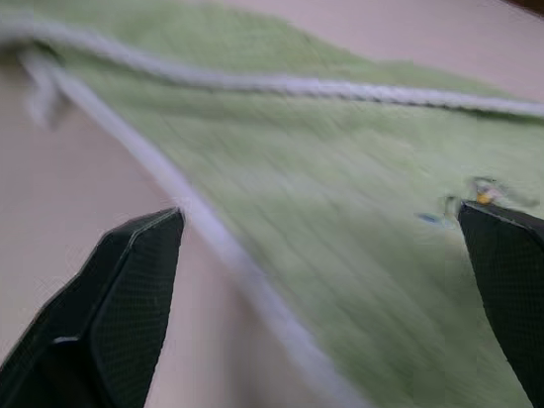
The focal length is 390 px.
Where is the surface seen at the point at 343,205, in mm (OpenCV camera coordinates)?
(30, 1, 163)

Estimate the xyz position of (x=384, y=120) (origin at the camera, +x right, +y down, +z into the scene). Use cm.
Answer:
(6.1, -4.5, 20.8)

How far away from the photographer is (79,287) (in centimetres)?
6.3

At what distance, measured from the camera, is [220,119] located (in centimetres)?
19.1

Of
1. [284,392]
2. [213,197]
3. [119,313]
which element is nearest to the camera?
[119,313]

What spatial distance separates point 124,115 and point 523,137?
0.212 m

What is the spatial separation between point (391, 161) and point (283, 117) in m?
0.058

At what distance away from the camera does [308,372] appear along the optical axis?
11.8 cm

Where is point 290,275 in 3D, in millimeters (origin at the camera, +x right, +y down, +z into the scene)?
(6, 25, 137)

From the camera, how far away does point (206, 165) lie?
0.171 metres

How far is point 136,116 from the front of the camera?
0.188 meters

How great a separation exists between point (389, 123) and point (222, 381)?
6.02 inches

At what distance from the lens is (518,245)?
75 millimetres

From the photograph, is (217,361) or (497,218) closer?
(497,218)

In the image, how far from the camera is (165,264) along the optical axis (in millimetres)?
89

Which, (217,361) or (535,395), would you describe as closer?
(535,395)

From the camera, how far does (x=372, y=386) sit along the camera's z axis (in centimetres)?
11.4

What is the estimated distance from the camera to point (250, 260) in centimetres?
14.1

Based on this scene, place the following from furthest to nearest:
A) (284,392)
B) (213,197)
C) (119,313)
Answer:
1. (213,197)
2. (284,392)
3. (119,313)

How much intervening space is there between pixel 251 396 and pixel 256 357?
1.1 cm

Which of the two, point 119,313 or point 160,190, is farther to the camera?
point 160,190

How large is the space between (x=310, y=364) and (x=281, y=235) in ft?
0.158
